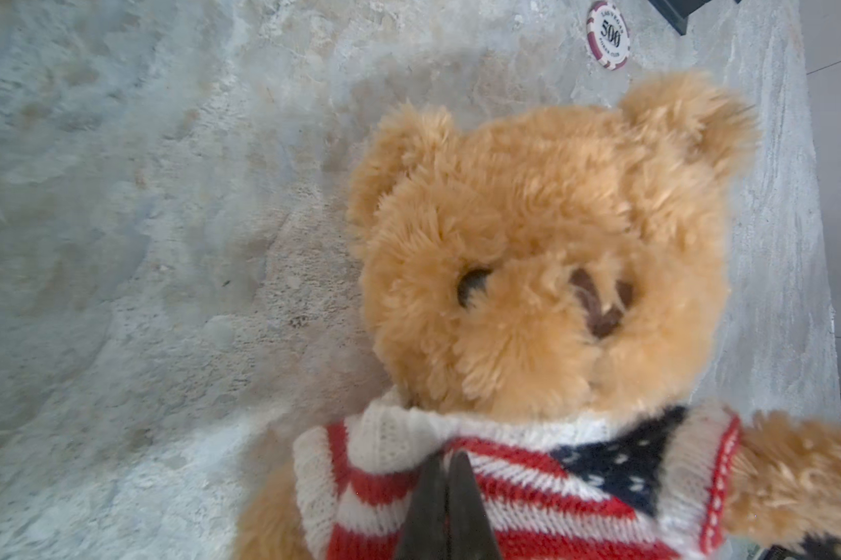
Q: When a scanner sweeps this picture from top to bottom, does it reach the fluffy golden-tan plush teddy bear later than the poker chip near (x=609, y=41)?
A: yes
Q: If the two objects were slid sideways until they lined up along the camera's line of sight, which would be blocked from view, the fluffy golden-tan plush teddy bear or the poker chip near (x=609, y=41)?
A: the poker chip
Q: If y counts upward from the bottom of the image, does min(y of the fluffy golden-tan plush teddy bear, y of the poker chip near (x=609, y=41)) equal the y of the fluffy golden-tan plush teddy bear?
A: yes
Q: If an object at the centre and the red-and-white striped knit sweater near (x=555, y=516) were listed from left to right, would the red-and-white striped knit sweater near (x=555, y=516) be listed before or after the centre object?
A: after
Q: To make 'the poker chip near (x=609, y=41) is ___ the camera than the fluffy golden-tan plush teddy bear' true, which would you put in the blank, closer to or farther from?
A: farther from
